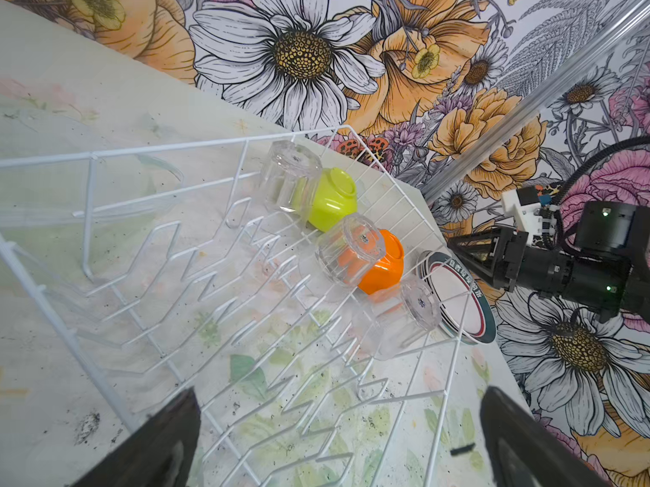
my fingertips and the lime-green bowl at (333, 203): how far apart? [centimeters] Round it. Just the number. 35
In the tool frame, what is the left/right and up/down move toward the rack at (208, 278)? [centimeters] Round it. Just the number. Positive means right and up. -14, -9
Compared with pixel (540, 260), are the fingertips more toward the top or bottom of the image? bottom
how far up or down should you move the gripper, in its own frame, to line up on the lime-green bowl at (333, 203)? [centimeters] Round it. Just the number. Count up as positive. -5
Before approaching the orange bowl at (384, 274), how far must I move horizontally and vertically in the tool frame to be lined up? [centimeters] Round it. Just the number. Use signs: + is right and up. 6, -13
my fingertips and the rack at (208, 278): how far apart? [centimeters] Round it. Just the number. 27
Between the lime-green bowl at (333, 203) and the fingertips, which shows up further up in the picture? the lime-green bowl at (333, 203)
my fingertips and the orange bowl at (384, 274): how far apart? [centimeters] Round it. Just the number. 32
